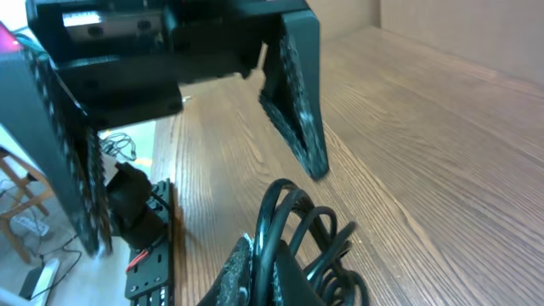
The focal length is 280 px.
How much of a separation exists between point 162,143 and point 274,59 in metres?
0.676

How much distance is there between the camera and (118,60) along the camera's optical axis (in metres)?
0.132

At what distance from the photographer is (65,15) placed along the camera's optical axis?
109 millimetres

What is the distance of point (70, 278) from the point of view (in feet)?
5.378

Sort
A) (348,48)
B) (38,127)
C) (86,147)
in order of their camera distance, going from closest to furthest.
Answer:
(38,127) → (86,147) → (348,48)

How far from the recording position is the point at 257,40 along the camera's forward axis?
0.139 m

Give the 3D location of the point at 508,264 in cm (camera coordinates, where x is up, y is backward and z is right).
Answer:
(-13.2, -32.0, 28.0)

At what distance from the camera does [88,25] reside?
0.113 meters

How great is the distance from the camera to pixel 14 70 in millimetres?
92

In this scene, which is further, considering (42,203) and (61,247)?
(42,203)

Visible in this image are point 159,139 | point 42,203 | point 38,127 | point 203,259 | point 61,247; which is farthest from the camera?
point 42,203

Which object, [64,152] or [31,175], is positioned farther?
[31,175]

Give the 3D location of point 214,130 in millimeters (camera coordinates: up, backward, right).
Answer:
(56, -728, -145)

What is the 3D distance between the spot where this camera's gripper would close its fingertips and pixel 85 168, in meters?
0.087

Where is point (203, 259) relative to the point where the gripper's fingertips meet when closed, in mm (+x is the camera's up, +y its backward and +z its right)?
(-139, -348, -106)

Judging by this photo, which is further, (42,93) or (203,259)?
(203,259)

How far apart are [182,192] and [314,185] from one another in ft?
0.911

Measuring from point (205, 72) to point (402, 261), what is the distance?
1.129 ft

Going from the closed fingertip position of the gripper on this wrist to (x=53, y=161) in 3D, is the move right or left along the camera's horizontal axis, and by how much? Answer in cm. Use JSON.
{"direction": "left", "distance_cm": 7.5}

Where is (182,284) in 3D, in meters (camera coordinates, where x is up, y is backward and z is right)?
(-0.203, -0.419, -0.133)

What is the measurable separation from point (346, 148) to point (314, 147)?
0.430 meters

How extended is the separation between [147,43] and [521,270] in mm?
433

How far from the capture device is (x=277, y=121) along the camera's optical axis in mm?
164

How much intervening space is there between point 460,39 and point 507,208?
462 mm

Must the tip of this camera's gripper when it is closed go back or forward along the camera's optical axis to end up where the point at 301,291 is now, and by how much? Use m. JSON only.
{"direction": "back", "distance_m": 0.034}

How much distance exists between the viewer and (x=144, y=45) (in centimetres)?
13.1

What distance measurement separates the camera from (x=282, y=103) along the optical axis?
16.0cm
